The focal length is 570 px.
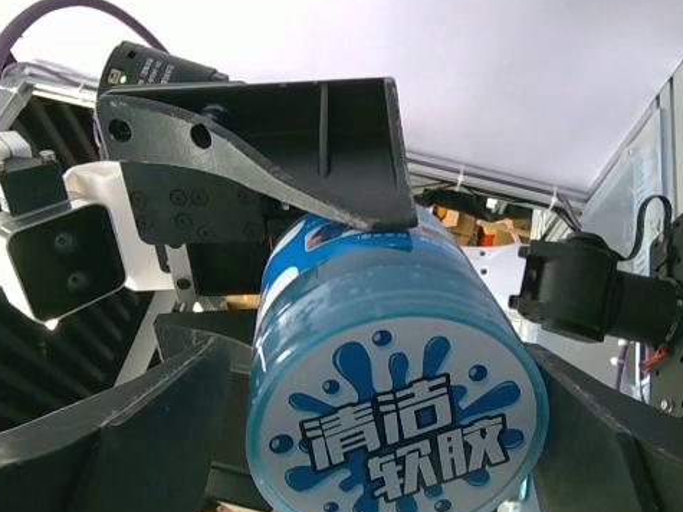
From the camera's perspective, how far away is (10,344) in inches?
114.41

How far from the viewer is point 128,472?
9.2cm

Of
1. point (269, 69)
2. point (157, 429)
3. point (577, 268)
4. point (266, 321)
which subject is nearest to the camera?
point (157, 429)

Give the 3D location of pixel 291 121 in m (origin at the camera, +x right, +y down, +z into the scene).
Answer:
(-0.017, -0.047, 0.199)

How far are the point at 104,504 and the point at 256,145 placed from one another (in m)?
0.13

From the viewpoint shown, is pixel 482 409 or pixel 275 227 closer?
pixel 482 409

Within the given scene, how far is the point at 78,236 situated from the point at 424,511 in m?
0.18

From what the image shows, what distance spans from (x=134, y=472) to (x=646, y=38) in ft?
2.29

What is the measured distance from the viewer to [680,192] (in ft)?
1.82

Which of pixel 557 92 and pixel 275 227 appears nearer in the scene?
pixel 275 227

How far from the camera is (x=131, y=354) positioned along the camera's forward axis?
378.0cm

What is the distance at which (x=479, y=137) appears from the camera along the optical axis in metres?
0.80

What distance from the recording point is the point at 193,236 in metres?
0.23

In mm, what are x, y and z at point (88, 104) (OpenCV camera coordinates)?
(-395, -237, 913)

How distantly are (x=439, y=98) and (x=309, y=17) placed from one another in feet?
0.64

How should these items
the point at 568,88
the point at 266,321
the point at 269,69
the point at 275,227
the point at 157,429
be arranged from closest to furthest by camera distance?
1. the point at 157,429
2. the point at 266,321
3. the point at 275,227
4. the point at 568,88
5. the point at 269,69

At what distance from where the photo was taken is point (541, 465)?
0.12 metres

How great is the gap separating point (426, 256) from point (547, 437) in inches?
1.83

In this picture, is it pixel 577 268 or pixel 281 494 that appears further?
pixel 577 268

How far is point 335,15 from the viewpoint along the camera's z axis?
0.68 metres

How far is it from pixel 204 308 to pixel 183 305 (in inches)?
0.40

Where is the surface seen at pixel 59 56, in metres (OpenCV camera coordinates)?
(-0.423, -0.299, 0.882)

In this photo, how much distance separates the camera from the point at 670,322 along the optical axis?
1.540 ft
